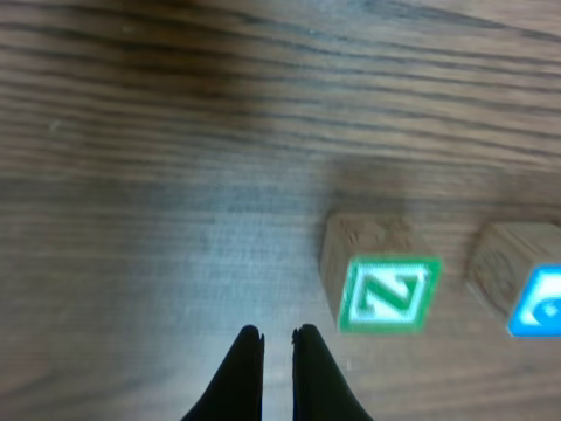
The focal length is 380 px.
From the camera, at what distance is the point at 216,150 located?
12.6cm

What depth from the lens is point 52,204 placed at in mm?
128

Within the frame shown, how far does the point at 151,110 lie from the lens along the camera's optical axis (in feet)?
0.385

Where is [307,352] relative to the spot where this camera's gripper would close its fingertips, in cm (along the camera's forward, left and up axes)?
(-1.8, -0.8, 0.5)

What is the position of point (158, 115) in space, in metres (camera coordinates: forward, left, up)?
(0.118, 0.038, 0.030)

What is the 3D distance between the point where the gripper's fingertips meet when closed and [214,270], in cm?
5.8

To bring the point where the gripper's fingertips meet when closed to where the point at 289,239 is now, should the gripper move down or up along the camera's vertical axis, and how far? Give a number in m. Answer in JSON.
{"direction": "up", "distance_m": 0.023}

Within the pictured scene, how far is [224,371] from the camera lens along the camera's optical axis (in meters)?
0.070

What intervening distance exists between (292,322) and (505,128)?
11.0 cm

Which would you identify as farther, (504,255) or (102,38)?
(504,255)

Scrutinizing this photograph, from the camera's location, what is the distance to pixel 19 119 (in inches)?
4.51

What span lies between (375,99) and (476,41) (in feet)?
0.113

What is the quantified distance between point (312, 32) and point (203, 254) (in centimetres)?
8.5

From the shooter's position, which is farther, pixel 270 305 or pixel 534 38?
pixel 270 305

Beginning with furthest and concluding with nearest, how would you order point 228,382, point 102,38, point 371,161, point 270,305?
1. point 270,305
2. point 371,161
3. point 102,38
4. point 228,382

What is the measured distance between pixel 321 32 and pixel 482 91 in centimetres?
5.7

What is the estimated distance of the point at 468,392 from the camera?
0.198m

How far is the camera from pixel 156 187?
0.129 m

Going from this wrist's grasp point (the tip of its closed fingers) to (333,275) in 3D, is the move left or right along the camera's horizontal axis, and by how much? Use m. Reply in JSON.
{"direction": "right", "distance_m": 0.021}

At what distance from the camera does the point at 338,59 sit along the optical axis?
0.116 metres

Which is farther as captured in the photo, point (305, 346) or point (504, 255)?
point (504, 255)

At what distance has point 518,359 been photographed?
0.622ft

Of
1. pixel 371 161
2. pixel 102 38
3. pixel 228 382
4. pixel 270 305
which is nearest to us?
pixel 228 382

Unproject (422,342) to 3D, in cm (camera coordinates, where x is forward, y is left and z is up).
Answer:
(17.7, -6.6, -6.1)

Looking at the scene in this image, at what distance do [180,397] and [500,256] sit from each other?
0.500 ft

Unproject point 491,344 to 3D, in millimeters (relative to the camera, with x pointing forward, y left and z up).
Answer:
(182, -101, -64)

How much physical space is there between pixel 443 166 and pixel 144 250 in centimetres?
11.3
